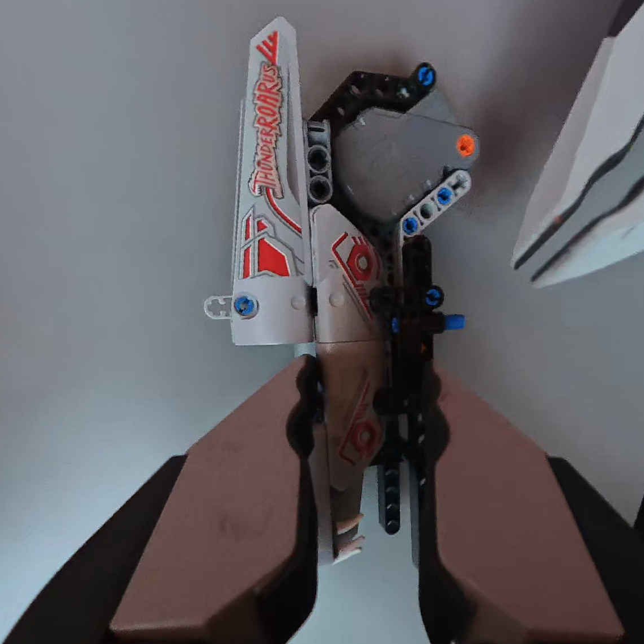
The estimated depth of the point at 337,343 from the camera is 0.14 meters.
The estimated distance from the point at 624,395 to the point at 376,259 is 0.18 meters.
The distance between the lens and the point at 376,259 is 0.14 meters.
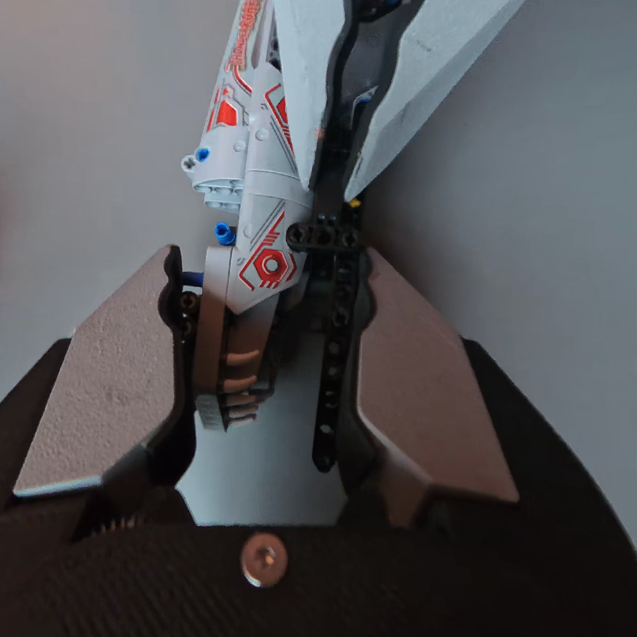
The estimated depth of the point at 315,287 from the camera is 0.14 meters.
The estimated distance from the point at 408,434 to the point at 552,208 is 0.16 meters.
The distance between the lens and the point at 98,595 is 0.05 meters.
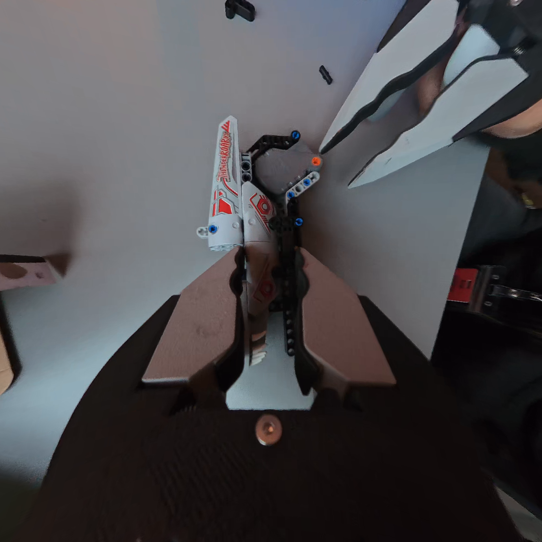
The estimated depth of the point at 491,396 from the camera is 0.26 meters.
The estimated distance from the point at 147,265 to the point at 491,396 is 0.38 meters.
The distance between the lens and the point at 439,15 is 0.13 meters.
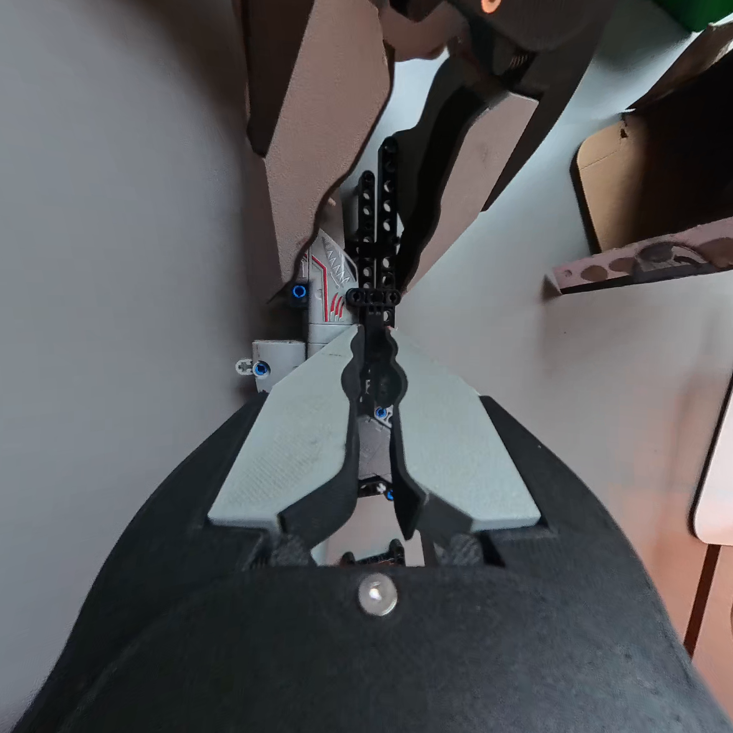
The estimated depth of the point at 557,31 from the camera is 0.09 meters.
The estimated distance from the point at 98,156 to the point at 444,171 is 0.16 meters.
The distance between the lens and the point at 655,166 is 0.24 meters.
